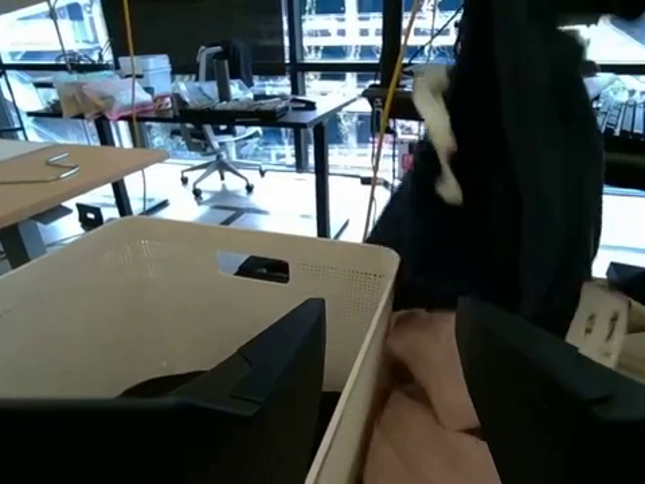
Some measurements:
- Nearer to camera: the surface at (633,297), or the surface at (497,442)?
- The surface at (497,442).
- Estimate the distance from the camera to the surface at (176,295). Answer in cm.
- Approx. 47.8 cm.
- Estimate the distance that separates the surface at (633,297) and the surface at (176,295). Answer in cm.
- Approx. 62.8 cm.
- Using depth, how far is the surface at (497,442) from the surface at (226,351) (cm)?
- Approx. 43.9 cm.
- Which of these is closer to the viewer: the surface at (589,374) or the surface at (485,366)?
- The surface at (589,374).
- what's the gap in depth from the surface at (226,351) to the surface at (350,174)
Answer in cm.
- Approx. 288.2 cm.
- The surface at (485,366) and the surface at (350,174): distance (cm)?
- Approx. 333.5 cm.
